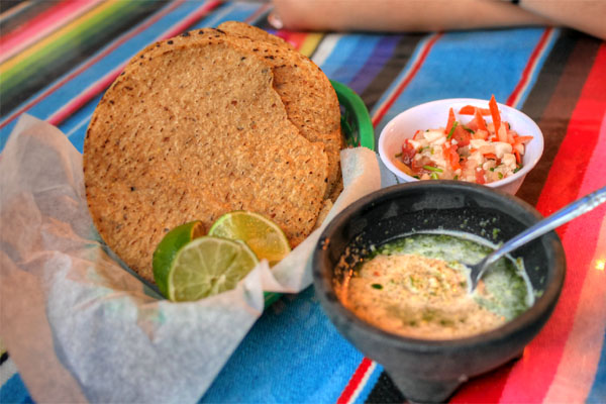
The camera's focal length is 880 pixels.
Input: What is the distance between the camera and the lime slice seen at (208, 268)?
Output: 41.9 cm
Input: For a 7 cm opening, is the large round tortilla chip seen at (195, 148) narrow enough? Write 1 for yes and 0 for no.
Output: 0
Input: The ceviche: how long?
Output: 7.4 cm
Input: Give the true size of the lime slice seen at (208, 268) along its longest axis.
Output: 4.3 cm
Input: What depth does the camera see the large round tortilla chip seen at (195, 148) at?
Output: 47.9 cm
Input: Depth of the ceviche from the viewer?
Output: 47.7 cm
